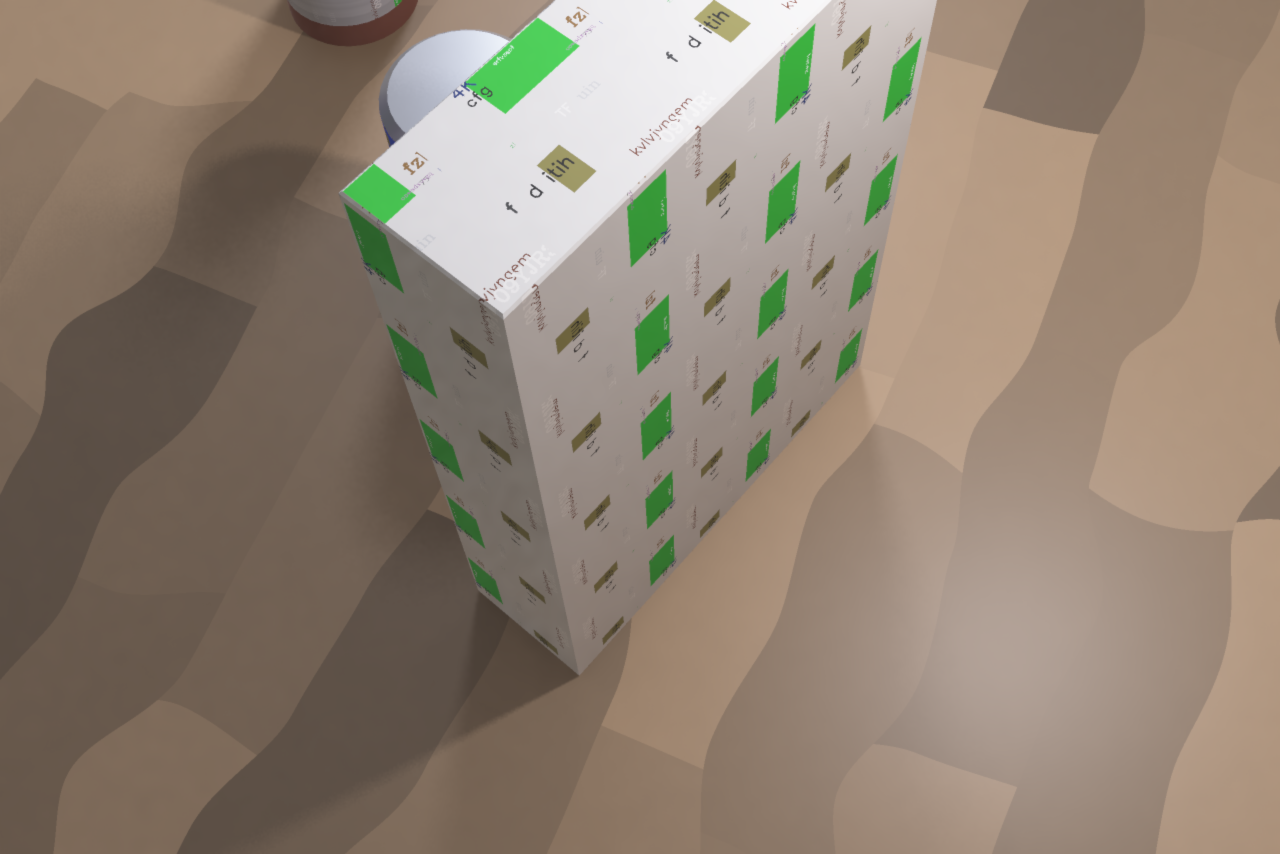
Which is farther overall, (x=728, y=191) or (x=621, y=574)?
(x=621, y=574)

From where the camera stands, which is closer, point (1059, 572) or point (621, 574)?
point (621, 574)

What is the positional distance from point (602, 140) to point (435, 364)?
0.284 feet

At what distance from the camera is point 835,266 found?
556 millimetres

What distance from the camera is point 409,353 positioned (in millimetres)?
444

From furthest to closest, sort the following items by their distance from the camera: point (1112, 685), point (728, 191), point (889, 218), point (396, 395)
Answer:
1. point (396, 395)
2. point (1112, 685)
3. point (889, 218)
4. point (728, 191)

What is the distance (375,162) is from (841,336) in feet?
0.922

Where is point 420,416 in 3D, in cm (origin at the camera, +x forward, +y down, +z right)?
(49.0, -0.3, -6.9)

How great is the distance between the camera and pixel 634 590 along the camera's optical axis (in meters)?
0.607

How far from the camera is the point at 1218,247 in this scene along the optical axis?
2.297 feet

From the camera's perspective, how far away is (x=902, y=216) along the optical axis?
71.2 cm

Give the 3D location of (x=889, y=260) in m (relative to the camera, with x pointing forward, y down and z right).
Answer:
(0.702, -0.076, 0.113)

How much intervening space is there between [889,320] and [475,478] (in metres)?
0.259

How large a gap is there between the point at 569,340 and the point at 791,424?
0.256 meters

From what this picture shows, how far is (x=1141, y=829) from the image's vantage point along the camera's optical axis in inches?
23.13

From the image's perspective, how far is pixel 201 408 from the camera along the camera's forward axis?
67.8 centimetres

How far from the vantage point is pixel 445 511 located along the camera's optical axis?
653 mm
